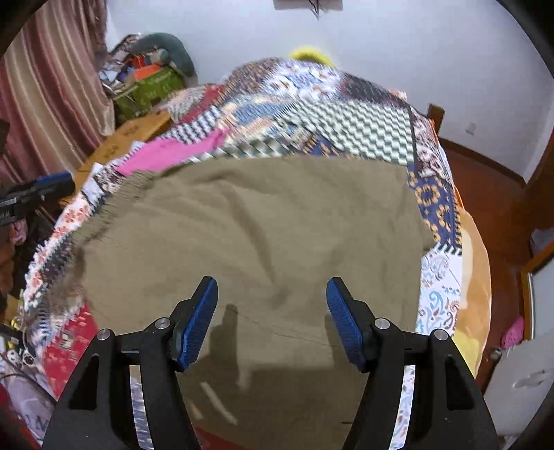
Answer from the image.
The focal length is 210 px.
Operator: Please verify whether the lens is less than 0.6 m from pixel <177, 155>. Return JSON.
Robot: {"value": true}
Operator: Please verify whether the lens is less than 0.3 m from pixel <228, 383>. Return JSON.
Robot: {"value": true}
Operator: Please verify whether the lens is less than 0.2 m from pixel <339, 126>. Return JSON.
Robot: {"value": false}
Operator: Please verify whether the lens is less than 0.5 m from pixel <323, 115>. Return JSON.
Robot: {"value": true}
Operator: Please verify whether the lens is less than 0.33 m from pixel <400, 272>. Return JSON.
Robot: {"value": true}
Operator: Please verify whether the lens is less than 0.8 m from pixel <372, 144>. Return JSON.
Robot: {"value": true}
